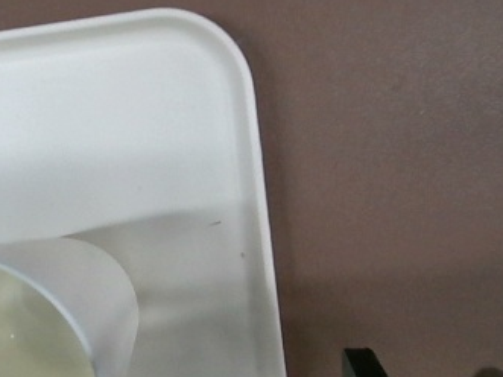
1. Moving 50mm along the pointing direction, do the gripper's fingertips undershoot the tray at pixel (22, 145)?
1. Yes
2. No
1. Yes
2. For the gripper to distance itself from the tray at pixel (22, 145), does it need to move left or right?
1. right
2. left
1. right
